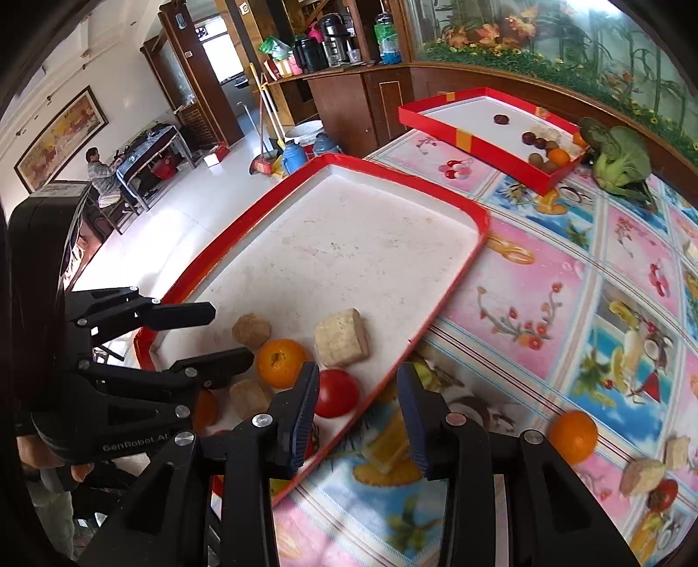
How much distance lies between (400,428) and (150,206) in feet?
12.275

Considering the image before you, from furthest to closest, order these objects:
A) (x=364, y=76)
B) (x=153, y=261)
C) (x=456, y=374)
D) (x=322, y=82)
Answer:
1. (x=153, y=261)
2. (x=322, y=82)
3. (x=364, y=76)
4. (x=456, y=374)

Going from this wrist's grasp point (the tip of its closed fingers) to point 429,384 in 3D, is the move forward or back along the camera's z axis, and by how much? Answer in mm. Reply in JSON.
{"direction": "forward", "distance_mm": 39}

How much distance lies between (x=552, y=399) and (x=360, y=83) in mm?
1448

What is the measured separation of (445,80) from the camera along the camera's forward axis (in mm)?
888

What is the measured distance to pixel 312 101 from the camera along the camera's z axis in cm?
164.0

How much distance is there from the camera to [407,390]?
97mm

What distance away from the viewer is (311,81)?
114.0cm

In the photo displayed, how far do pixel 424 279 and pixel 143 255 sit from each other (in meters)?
2.608

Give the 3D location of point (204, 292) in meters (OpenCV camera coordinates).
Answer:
(-0.153, -0.008, 0.240)

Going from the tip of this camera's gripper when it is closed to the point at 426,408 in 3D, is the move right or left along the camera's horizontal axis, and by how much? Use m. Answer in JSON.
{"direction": "right", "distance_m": 0.023}

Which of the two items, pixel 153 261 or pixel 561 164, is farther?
pixel 153 261

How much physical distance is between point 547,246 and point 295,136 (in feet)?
6.036

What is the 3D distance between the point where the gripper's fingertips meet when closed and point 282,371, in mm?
57

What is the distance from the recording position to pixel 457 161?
295 mm

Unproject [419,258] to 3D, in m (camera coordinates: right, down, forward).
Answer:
(0.053, -0.035, 0.219)

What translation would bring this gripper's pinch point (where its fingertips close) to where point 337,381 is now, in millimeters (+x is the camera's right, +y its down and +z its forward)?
(-13, 12, 26)

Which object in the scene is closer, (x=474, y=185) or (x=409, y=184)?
(x=409, y=184)

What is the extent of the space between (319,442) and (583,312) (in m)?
0.225

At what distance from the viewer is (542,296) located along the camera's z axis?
0.181 metres

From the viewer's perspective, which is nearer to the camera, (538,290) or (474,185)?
(538,290)

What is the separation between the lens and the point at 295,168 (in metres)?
1.494

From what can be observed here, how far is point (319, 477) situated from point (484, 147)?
37.5 centimetres

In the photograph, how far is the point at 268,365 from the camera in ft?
0.534

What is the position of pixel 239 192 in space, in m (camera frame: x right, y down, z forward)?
(-0.949, -0.882, 1.916)

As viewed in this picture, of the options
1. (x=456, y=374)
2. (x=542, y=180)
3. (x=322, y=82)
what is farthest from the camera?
(x=322, y=82)

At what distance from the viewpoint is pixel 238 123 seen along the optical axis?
9.021 ft
